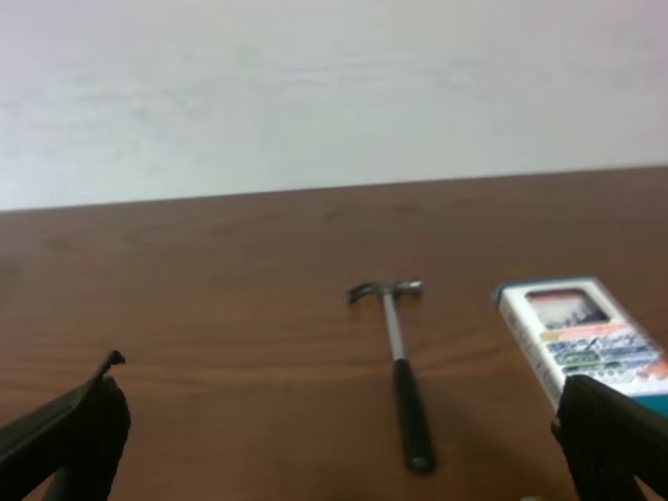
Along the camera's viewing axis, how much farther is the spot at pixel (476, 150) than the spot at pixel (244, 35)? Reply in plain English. It's 3.1 inches deeper.
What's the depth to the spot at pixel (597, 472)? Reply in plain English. Close to 3.2 inches.
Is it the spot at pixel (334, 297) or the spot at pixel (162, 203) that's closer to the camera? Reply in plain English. The spot at pixel (334, 297), it seems.
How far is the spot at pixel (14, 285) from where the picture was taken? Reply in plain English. 18.0 inches from the camera.
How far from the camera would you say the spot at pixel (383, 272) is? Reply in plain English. Around 17.2 inches.
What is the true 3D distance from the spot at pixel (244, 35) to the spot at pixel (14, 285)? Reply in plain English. Approximately 14.4 inches.
